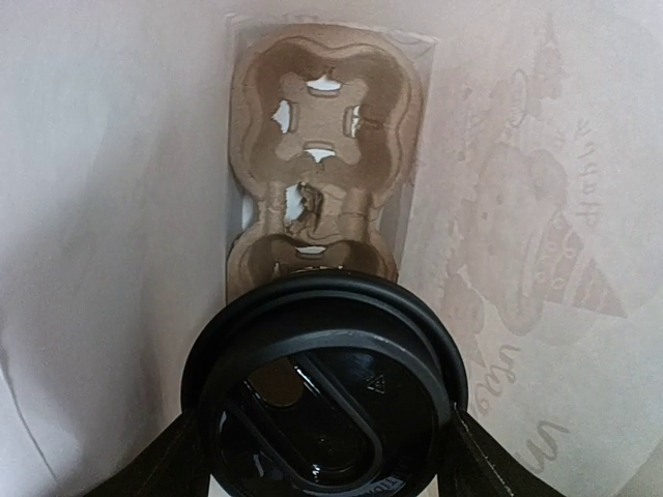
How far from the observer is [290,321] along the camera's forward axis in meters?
0.09

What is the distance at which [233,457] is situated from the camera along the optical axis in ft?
0.28

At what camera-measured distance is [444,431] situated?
82 millimetres

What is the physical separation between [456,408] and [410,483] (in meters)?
0.03

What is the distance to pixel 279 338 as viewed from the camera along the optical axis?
8.3 centimetres

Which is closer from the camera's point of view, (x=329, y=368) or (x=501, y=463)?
(x=501, y=463)

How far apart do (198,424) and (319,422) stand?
0.107 ft

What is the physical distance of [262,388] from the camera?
0.09 meters

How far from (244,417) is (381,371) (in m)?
0.04

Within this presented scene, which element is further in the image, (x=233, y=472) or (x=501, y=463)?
(x=233, y=472)

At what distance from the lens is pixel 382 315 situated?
9.3cm

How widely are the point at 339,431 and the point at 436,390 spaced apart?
0.03 metres

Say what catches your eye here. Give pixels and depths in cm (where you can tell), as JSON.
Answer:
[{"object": "brown cardboard cup carrier", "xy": [316, 155]}, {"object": "takeout coffee", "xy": [326, 383], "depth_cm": 8.5}]

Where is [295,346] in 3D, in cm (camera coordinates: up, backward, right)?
(-2.3, -8.2, -0.6)

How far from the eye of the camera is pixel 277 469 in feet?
0.28

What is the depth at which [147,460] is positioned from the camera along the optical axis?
62 millimetres

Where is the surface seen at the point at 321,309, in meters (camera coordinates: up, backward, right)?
(-0.015, -0.091, 0.000)

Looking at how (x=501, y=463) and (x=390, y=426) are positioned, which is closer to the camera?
(x=501, y=463)
